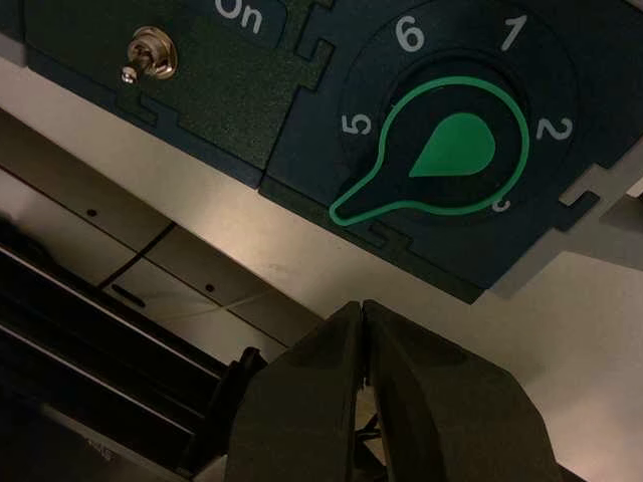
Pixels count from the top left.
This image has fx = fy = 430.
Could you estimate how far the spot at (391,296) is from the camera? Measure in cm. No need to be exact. 30 cm or so.
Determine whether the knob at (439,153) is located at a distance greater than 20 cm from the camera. No.
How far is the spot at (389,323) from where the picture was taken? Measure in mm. About 115 mm.
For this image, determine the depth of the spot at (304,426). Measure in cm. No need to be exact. The depth is 7 cm.
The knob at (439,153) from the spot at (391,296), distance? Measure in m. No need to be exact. About 0.19 m, straight-line.
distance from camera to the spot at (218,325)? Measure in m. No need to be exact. Estimated at 0.48 m.
